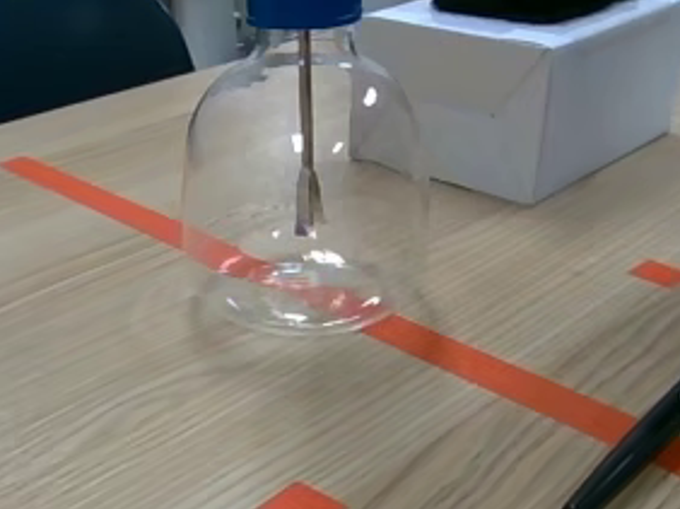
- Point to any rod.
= (630, 454)
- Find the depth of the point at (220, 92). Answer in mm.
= 348
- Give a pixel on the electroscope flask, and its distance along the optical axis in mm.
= (305, 167), 333 mm
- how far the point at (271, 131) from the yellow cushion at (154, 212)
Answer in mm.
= Not in this picture.
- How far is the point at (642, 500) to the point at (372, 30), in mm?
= 297
